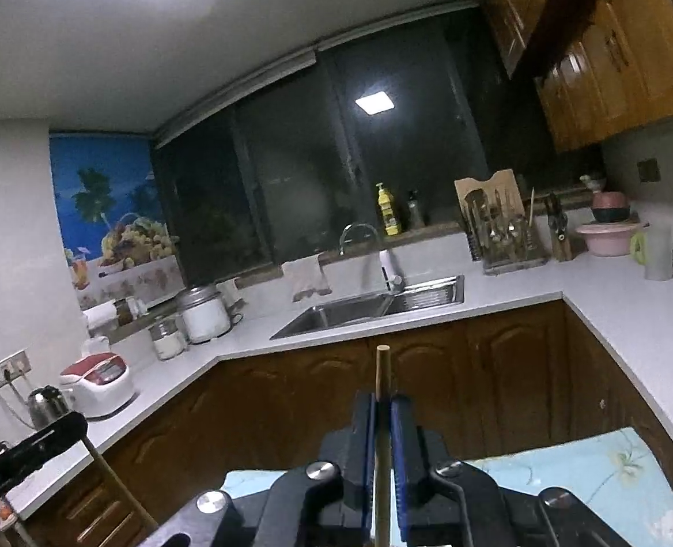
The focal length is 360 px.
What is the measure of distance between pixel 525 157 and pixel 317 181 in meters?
1.13

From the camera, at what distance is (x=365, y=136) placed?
1846mm

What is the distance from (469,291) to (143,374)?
1580 mm

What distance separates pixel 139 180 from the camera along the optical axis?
83.19 inches

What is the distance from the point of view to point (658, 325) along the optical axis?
1.781 ft

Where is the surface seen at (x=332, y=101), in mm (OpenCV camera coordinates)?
(-44, -983, 1866)

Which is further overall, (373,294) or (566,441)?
(373,294)

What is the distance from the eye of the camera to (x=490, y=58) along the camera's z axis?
1.51 metres

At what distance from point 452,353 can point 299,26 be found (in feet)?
5.78

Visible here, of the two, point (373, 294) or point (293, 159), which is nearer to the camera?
point (373, 294)

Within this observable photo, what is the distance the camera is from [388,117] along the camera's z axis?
1784mm

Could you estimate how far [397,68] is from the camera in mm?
1707

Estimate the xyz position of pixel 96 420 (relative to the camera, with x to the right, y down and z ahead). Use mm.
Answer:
(-964, 532, 1068)

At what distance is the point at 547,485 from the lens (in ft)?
1.23

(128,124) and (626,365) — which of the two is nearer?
(626,365)

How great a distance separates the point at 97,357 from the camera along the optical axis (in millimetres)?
1165

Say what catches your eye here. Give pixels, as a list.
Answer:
- light wooden chopstick [384,490]

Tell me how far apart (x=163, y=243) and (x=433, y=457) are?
8.178 feet
